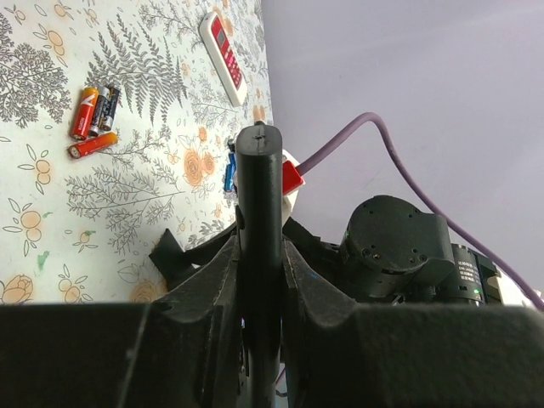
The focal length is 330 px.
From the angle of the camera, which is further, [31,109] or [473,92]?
[473,92]

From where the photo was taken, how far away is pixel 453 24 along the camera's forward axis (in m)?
0.672

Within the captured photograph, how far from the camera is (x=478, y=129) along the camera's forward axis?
66.9 cm

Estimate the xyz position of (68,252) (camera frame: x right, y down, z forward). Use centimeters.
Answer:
(-13.9, 3.2, 23.3)

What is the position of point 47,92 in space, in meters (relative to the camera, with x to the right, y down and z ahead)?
(-0.151, -0.079, 0.228)

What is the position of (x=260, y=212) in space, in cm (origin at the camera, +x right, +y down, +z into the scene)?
(-0.1, 0.1, 9.3)

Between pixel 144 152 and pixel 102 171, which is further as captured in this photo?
pixel 144 152

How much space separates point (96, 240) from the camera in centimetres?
25.8

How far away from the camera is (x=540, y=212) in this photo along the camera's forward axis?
2.133 ft

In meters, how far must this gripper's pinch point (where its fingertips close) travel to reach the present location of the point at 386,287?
0.126

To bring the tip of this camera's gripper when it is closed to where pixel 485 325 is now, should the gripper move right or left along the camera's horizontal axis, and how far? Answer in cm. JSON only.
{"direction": "right", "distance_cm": 2.3}

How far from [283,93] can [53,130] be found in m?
0.624

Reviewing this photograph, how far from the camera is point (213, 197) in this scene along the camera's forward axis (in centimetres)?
44.8

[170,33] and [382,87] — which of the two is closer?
[170,33]

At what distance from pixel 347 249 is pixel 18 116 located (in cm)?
23.0

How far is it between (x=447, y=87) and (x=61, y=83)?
27.71 inches

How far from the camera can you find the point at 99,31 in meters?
0.278

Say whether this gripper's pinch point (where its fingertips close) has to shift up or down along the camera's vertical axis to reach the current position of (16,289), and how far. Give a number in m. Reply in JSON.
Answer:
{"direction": "down", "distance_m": 0.032}

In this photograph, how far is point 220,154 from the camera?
480mm

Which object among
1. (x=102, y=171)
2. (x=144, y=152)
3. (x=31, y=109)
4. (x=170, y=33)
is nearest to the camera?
(x=31, y=109)

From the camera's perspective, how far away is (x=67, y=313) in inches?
1.34

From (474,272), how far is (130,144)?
0.320 meters

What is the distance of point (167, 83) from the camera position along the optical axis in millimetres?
368

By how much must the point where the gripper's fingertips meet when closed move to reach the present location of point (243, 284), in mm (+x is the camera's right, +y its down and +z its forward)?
(-6, 7, -43)

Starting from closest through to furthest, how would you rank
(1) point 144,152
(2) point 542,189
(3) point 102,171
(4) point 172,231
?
(3) point 102,171, (1) point 144,152, (4) point 172,231, (2) point 542,189

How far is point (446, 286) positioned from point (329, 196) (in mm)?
510

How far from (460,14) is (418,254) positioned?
2.261 feet
